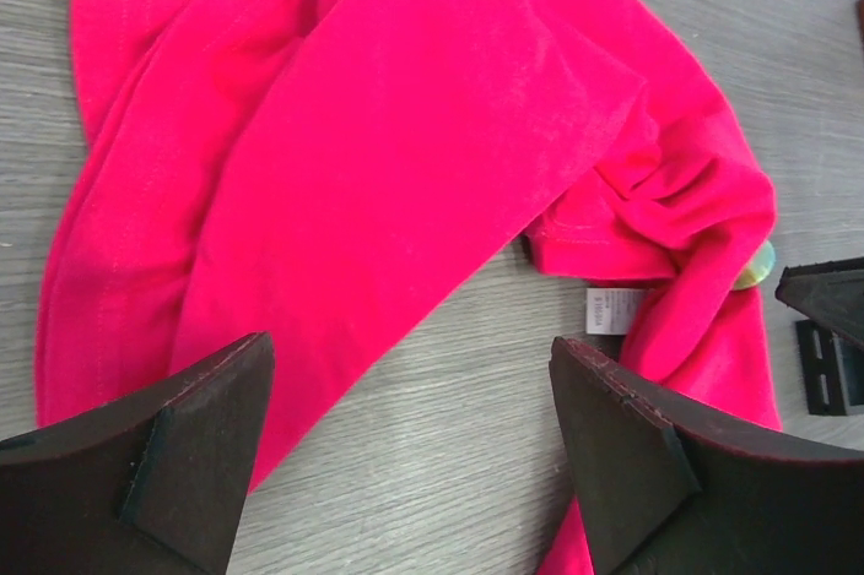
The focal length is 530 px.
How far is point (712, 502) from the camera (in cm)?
6.8
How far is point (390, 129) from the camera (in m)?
0.192
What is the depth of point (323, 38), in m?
0.179
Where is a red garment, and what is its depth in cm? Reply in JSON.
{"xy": [341, 134], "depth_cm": 18.5}
